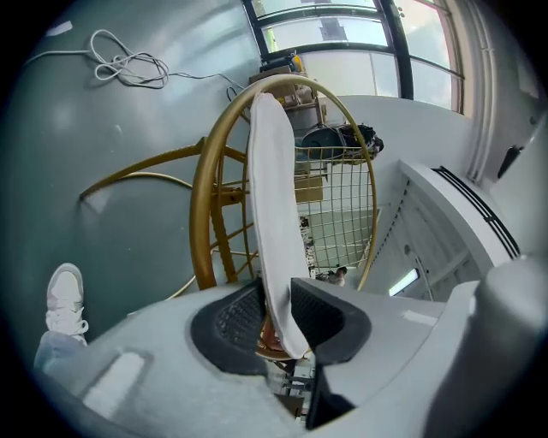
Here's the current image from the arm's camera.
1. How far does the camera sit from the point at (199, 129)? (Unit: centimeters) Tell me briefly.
About 53.9 cm.
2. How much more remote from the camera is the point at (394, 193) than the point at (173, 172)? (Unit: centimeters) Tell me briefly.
By about 185.4 cm.
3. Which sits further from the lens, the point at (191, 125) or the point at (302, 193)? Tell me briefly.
Looks like the point at (302, 193).
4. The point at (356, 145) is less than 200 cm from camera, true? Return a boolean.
true
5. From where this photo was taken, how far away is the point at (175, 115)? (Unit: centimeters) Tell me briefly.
Looks like 38.9 cm.
